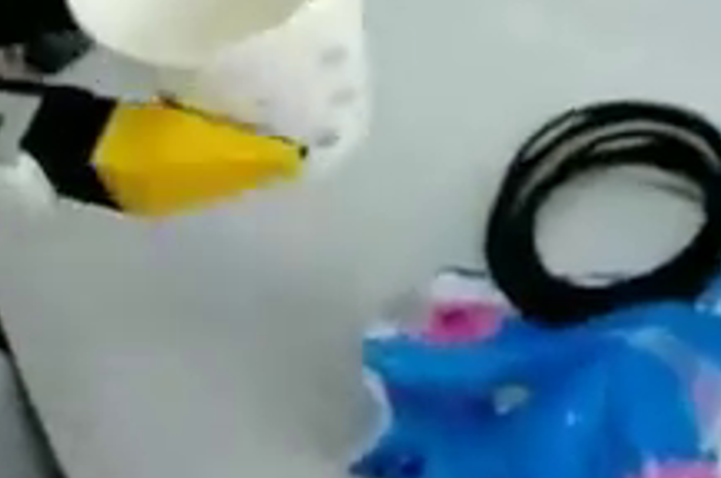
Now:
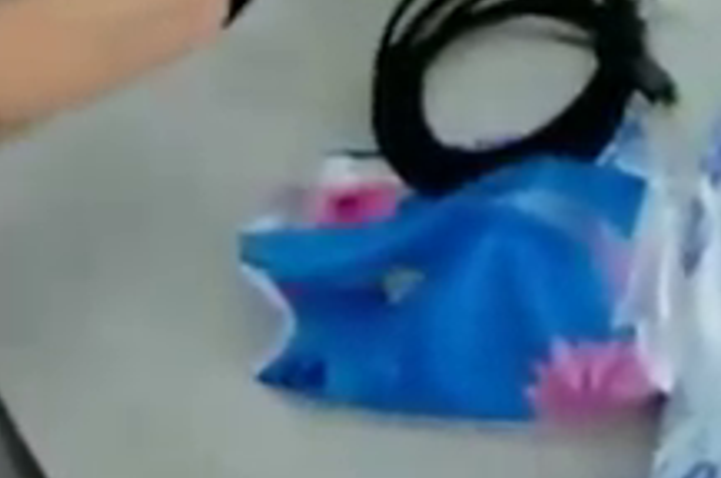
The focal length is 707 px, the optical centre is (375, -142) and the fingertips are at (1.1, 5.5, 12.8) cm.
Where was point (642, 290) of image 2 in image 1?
out of view
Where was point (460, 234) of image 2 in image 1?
[573, 361]
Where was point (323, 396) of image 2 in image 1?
out of view
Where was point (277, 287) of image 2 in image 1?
[385, 388]
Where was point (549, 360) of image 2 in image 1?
[639, 474]
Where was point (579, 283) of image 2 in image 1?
[676, 413]
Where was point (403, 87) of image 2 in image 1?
[518, 219]
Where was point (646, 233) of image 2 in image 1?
out of view
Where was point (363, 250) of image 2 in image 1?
[481, 367]
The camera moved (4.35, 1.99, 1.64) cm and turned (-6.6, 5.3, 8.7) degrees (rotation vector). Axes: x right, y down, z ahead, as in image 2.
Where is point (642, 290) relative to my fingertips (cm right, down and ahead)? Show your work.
Same point in image 1: out of view, so can't triangulate
Depth ≈ 14.5 cm
Right of the camera ≈ 6.8 cm
Down from the camera ≈ 11.0 cm
From the fingertips = (right, down, depth) - fingertips = (6.8, 11.0, 14.5) - (1.1, 5.5, 12.8) = (5.7, 5.5, 1.7) cm
Between the fingers? no
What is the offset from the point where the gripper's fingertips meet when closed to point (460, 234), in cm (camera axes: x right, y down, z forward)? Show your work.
Same point in image 1: (573, 361)
Lens distortion: too large to triangulate
Depth ≈ 17.5 cm
Right of the camera ≈ 2.3 cm
Down from the camera ≈ 10.4 cm
From the fingertips = (right, down, depth) - fingertips = (2.3, 10.4, 17.5) - (1.1, 5.5, 12.8) = (1.2, 4.9, 4.7) cm
Between the fingers? no
